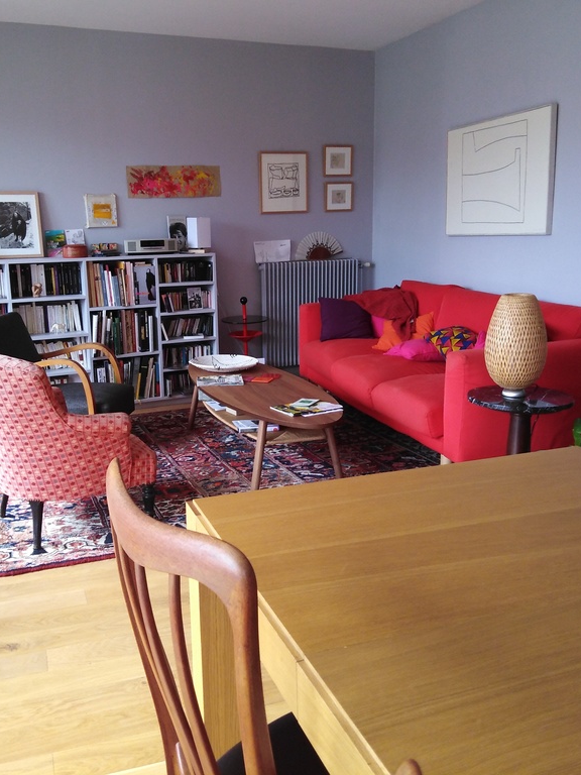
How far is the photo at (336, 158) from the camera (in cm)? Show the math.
Edges: (338, 145), (338, 176)
True size ≈ 23.7 cm
Size in pixels = 176 - 145 = 31 px
Focal length ≈ 780 px
Distance = focal length × true size / size in pixels = 780 × 23.7 / 31 = 596.3 cm
